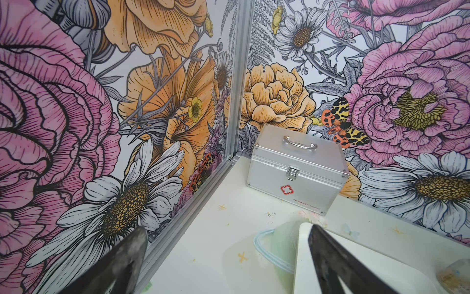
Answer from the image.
Depth reading at the silver case at (x=317, y=185)?
Answer:
Roughly 45.6 cm from the viewpoint.
Give the lateral move that would center the gripper on the silver case at (x=317, y=185).
Answer:
Close to 24.2 cm to the right.
